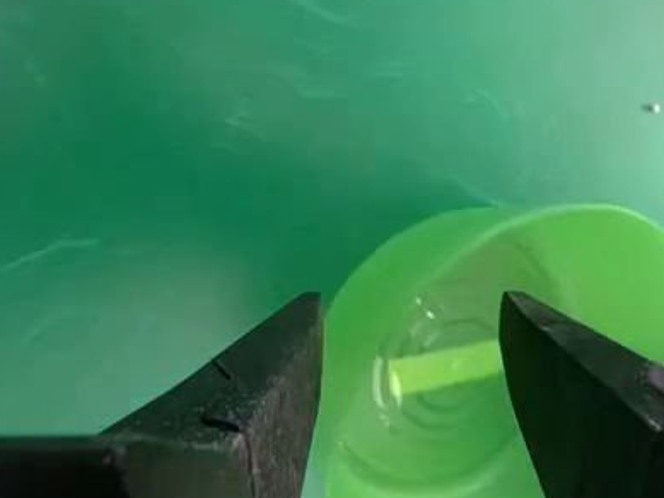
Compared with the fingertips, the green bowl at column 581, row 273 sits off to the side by 5 cm to the right.
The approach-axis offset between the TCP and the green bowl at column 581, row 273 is 6 cm.
